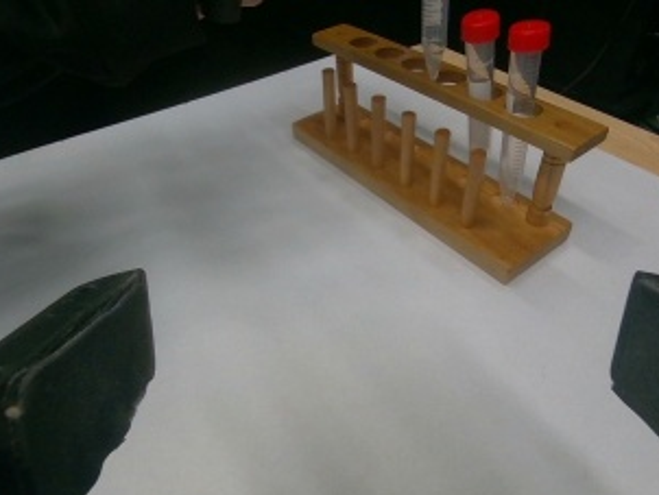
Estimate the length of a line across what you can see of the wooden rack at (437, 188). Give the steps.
Actual span: about 10.1 cm
Edges: (408, 217), (464, 77)
Span in the image = sqrt((464 - 408)^2 + (217 - 77)^2) = 151 px
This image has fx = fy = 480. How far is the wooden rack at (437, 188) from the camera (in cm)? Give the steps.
Distance = focal length * actual span / span in the image = 480 * 10.1 / 151 = 32.1 cm
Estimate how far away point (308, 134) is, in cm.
41.6
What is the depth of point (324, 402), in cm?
24.8
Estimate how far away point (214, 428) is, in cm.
23.9
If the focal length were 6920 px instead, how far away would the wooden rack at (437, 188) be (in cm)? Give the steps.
Distance = focal length * actual span / span in the image = 6920 * 10.1 / 151 = 462.9 cm
